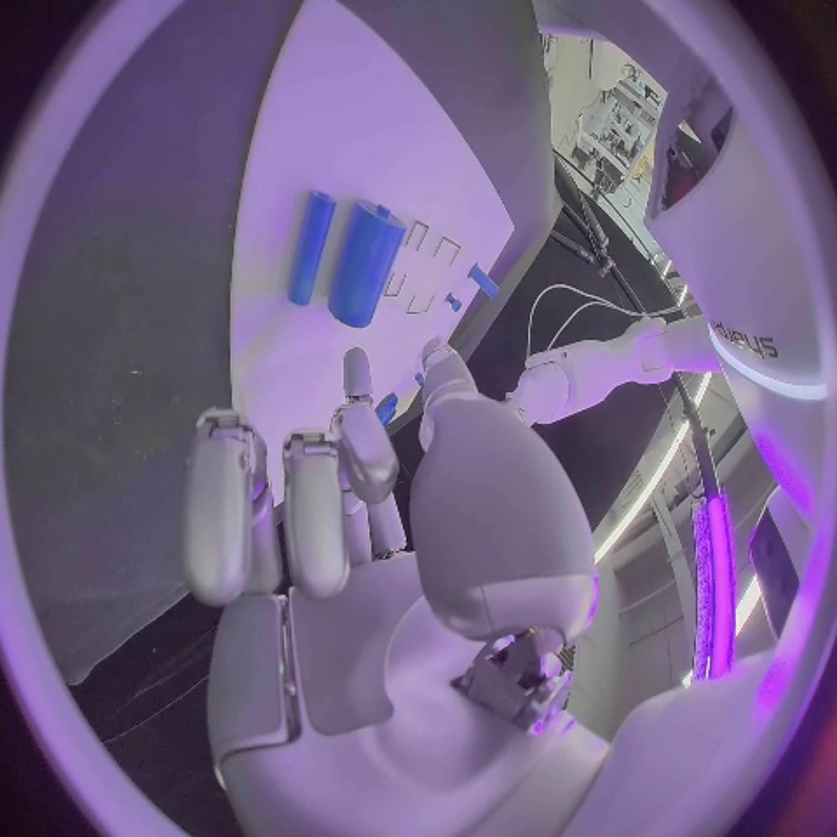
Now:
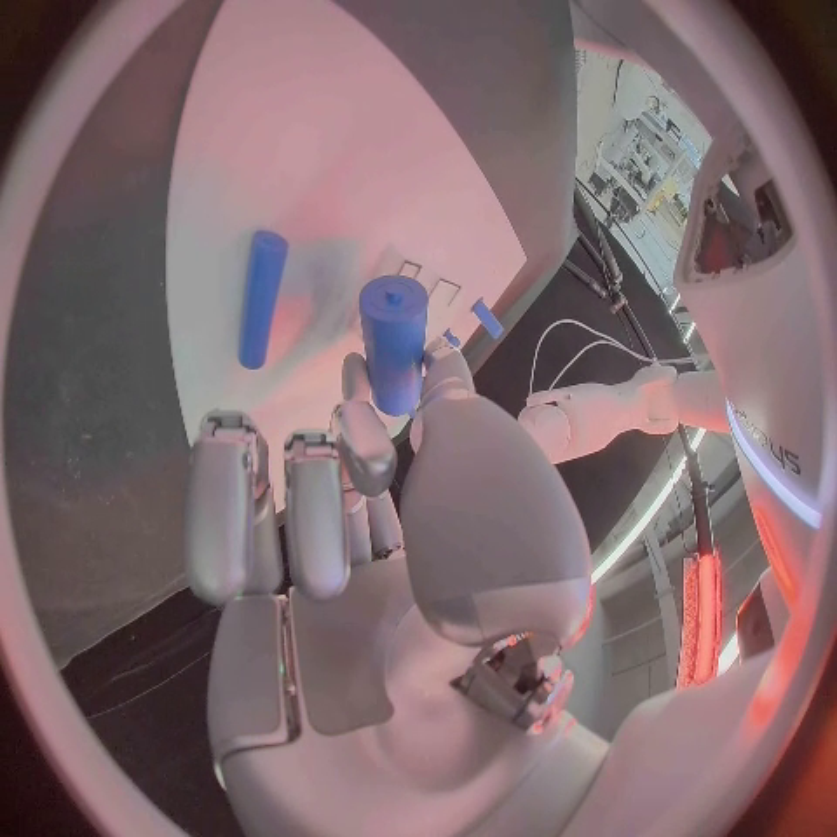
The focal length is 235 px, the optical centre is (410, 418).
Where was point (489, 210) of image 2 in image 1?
[479, 181]
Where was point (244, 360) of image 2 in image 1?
[295, 296]
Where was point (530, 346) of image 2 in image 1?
[525, 312]
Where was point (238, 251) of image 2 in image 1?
[295, 205]
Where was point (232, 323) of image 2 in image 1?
[283, 267]
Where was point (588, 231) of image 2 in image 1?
[572, 201]
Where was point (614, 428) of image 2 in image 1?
[610, 381]
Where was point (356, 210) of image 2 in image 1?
[380, 180]
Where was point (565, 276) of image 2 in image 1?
[554, 246]
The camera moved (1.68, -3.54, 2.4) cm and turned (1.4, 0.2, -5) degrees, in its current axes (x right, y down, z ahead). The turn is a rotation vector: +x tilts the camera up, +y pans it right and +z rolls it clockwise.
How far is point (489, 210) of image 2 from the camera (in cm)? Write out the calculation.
In image 1: (479, 181)
Lens distortion: too large to triangulate
Estimated depth ≈ 15.9 cm
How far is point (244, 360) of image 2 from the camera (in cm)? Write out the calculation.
In image 1: (295, 296)
Lens distortion: too large to triangulate
Estimated depth ≈ 9.1 cm
